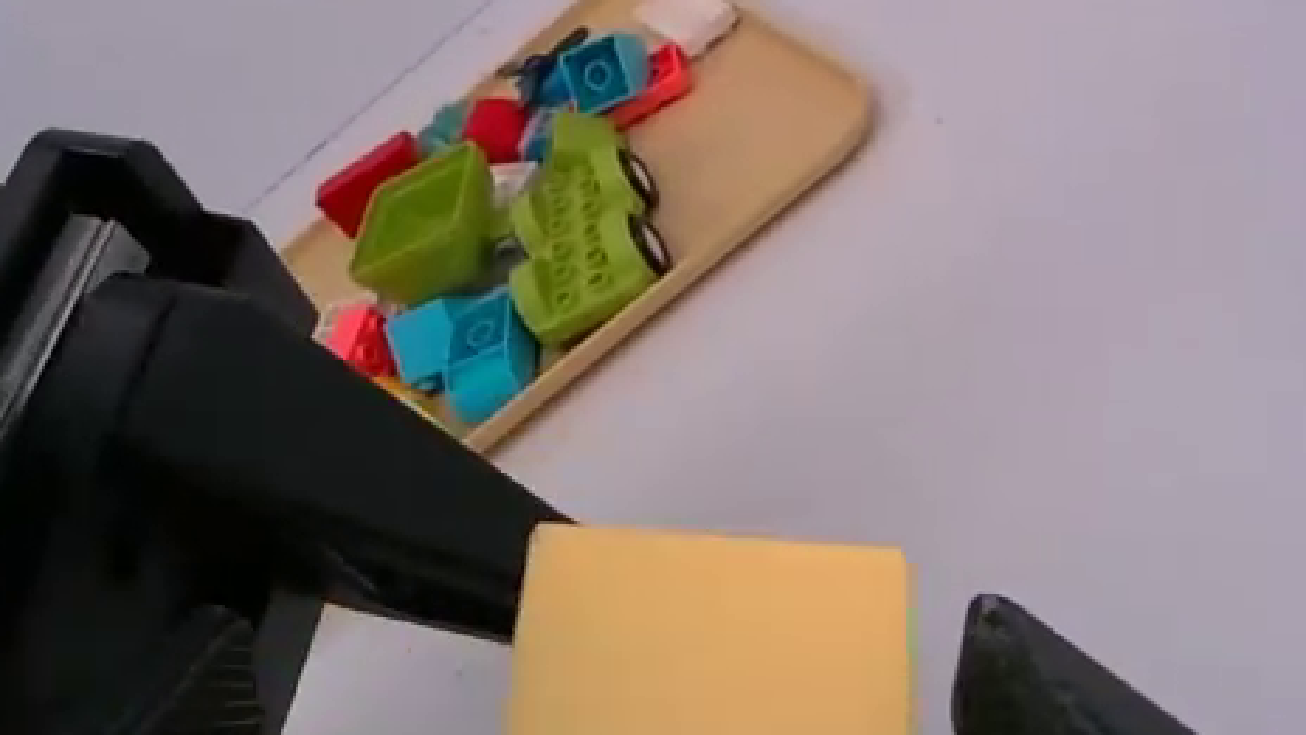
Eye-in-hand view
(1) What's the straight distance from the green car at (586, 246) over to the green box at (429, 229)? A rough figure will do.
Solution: roughly 9 cm
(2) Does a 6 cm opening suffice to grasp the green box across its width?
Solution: no
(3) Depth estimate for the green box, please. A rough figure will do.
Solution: roughly 50 cm
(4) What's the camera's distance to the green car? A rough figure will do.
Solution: roughly 45 cm
